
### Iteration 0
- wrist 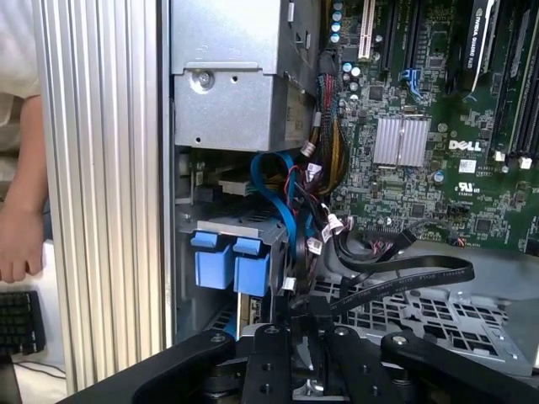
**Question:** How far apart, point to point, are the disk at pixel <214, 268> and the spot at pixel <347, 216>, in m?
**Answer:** about 0.157 meters


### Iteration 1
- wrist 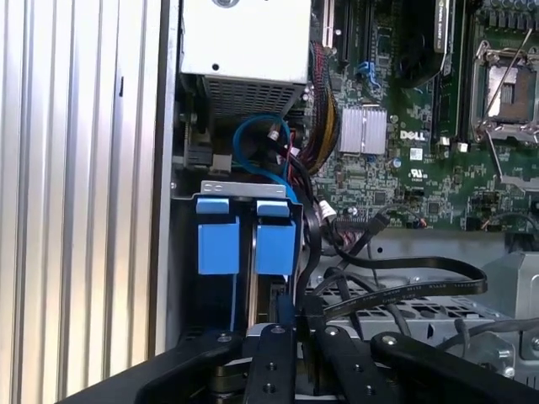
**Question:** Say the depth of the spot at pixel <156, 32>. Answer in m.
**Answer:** about 0.312 meters

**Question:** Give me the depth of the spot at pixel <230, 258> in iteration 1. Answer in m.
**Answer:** about 0.172 meters

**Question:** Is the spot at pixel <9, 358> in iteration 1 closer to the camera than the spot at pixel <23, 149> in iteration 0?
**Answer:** yes

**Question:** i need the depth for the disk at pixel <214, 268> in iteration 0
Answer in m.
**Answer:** about 0.230 meters

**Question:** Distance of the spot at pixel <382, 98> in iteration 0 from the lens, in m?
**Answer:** about 0.302 meters

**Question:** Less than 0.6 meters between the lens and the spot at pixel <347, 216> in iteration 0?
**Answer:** yes

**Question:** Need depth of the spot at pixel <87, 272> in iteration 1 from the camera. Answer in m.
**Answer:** about 0.310 meters

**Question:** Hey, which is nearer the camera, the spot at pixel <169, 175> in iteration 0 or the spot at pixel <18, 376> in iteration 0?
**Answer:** the spot at pixel <169, 175> in iteration 0

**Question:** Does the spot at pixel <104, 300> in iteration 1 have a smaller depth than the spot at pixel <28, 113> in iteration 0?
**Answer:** yes

